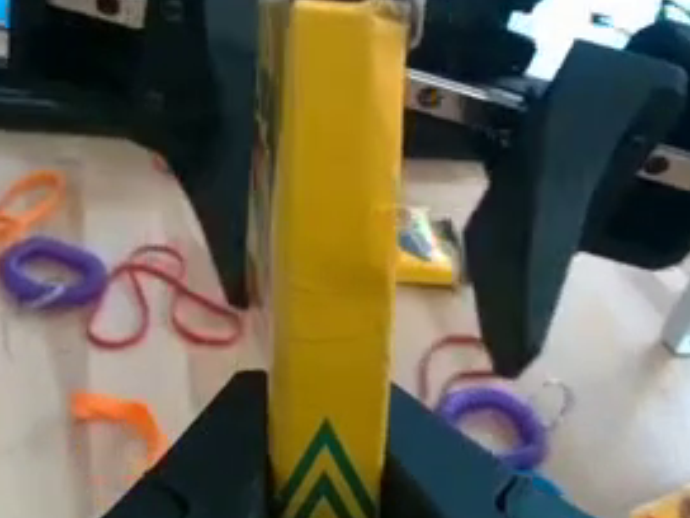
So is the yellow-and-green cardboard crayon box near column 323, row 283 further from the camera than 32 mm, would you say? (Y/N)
Y.

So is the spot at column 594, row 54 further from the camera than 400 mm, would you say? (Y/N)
N.

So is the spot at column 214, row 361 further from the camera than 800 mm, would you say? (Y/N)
N.

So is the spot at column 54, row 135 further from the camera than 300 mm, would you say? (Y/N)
Y.

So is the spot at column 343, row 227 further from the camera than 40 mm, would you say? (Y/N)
Y.

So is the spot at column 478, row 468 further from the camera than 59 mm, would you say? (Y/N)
Y.

